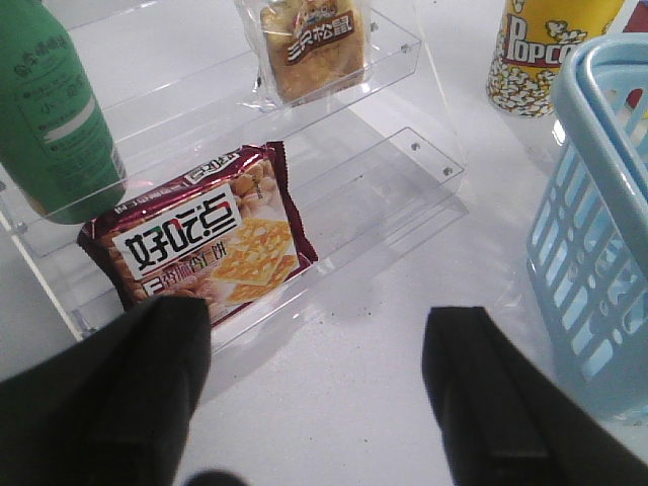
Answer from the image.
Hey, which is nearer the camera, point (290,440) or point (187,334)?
point (187,334)
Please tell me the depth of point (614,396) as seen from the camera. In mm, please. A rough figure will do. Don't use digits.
three hundred twenty-seven millimetres
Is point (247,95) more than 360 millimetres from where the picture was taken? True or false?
true
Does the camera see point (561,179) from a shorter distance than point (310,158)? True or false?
true
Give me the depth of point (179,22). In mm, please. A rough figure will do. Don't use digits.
six hundred eighty-two millimetres
